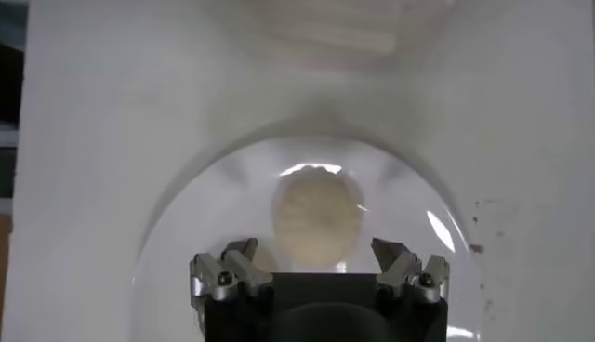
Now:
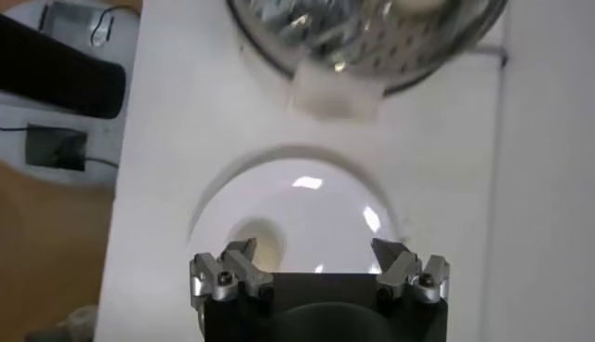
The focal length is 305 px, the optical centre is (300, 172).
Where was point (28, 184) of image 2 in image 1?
out of view
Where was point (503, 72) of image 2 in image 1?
out of view
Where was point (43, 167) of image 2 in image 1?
out of view
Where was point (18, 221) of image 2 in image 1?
out of view
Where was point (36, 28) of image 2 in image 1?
out of view
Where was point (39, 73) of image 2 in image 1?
out of view
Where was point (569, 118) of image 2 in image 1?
out of view
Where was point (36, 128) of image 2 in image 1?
out of view
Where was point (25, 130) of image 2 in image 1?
out of view
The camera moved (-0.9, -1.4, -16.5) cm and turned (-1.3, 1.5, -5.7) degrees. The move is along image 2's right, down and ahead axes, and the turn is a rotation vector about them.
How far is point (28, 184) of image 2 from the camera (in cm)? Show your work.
Same point in image 1: out of view, so can't triangulate
Depth by eye ≈ 114.7 cm
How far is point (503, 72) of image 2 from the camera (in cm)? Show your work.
Same point in image 1: out of view, so can't triangulate
Depth by eye ≈ 50.1 cm
